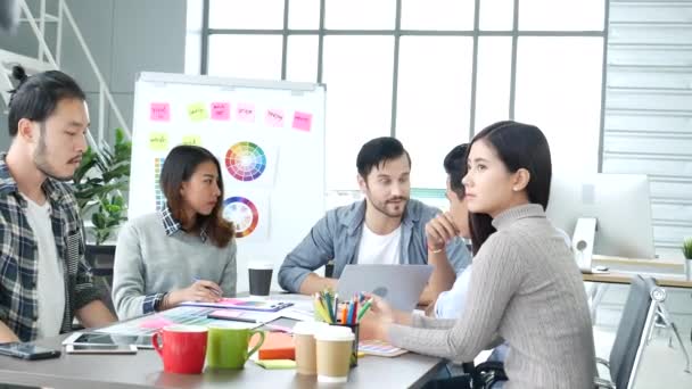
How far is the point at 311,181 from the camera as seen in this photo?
4.05 meters

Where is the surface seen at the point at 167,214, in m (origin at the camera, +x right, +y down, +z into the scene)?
(-0.58, 0.06, 2.71)

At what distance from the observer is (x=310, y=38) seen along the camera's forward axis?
25.1ft

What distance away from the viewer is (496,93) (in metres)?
7.27

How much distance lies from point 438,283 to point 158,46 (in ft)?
18.0

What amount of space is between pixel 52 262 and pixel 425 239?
4.54 ft

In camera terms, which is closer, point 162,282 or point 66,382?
point 66,382

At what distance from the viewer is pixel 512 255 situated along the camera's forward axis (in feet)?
5.56

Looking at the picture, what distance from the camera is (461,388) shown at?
2.25 m

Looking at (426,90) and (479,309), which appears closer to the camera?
(479,309)

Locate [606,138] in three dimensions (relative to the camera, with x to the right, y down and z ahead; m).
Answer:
(2.08, -0.45, 6.67)

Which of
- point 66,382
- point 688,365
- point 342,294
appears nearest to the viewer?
point 66,382

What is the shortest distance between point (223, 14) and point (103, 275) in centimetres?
477

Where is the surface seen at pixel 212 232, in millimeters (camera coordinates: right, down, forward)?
(-443, 126, 2766)

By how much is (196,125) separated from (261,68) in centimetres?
380

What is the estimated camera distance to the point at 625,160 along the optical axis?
6625mm

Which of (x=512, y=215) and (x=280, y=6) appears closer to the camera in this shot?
(x=512, y=215)

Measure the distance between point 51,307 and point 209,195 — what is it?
787 mm

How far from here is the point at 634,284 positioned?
2.18 meters

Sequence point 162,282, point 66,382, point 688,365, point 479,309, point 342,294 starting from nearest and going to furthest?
point 66,382 < point 479,309 < point 342,294 < point 162,282 < point 688,365

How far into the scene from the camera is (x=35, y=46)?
7.54 m

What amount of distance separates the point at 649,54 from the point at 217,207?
16.0 feet

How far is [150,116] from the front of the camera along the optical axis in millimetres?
4062
